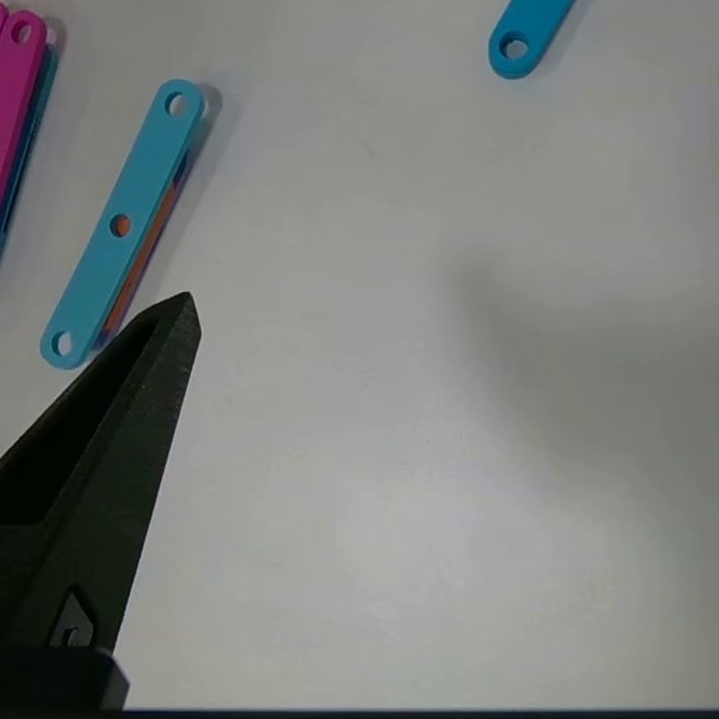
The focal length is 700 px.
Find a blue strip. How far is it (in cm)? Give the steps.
Location: (165, 132)
Opposite edges: (57, 366), (190, 82)
Span in pixels = √((190 − 57)² + (366 − 82)²) = 314 px
Actual span ≈ 11.8 cm
Distance from the camera = focal length × actual span / span in pixels = 700 × 11.8 / 314 = 26.3 cm
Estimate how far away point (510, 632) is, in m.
0.23
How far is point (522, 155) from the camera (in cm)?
23.8
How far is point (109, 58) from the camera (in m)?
0.28
